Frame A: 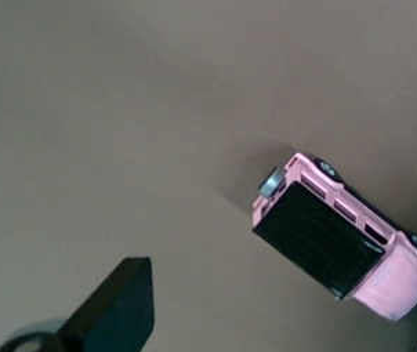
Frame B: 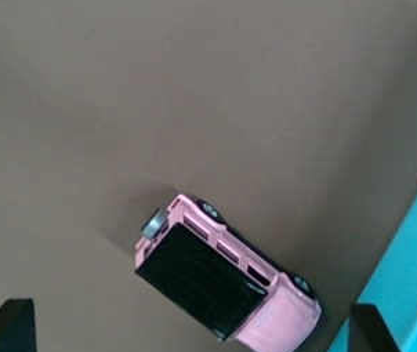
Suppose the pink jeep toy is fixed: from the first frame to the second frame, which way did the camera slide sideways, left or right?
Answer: right
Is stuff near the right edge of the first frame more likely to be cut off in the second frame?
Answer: no
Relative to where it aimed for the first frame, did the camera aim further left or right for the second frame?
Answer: right
